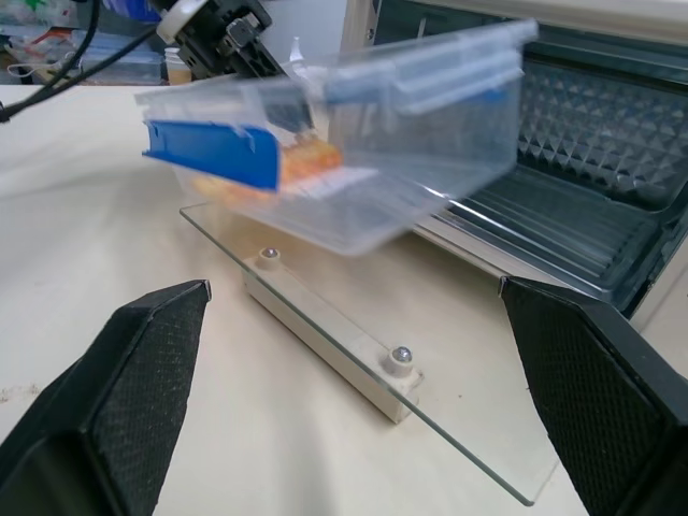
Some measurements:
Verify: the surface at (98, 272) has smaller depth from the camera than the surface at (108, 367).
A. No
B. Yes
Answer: A
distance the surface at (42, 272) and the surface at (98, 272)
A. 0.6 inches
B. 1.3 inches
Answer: B
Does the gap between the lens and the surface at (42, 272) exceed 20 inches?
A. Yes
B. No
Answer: B
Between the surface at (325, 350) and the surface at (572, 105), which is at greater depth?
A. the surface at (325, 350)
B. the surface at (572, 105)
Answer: B
